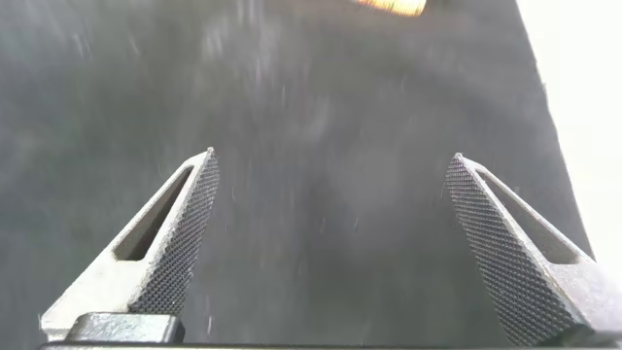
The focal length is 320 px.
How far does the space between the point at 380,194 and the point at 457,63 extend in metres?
0.18

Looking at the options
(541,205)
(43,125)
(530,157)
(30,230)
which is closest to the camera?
(30,230)

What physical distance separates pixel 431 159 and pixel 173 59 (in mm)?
220

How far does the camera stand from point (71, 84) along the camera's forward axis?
0.740ft

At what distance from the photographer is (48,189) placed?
0.617ft

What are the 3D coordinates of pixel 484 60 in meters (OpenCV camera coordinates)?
(0.180, -0.121, 0.320)

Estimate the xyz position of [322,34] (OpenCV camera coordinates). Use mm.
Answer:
(13, -136, 297)

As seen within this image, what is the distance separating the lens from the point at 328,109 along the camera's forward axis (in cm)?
25.5

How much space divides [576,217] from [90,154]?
1.173 feet

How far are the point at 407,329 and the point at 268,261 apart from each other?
91 millimetres

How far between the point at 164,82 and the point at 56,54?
0.08 metres

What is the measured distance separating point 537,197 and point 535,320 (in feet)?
0.70

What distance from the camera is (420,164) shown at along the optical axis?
244mm

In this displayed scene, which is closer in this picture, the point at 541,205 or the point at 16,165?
the point at 16,165

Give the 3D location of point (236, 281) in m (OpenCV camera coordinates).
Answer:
(-0.042, 0.059, 0.182)

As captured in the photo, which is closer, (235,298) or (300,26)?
(235,298)

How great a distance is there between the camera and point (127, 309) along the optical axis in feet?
0.20

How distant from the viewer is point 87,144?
20.6cm

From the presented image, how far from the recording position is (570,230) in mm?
238

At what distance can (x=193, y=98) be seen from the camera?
9.36 inches

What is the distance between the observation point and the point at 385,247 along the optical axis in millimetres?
207

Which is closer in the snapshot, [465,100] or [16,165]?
[16,165]

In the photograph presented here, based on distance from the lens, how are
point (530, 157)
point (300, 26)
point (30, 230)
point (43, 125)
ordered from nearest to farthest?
point (30, 230)
point (43, 125)
point (530, 157)
point (300, 26)
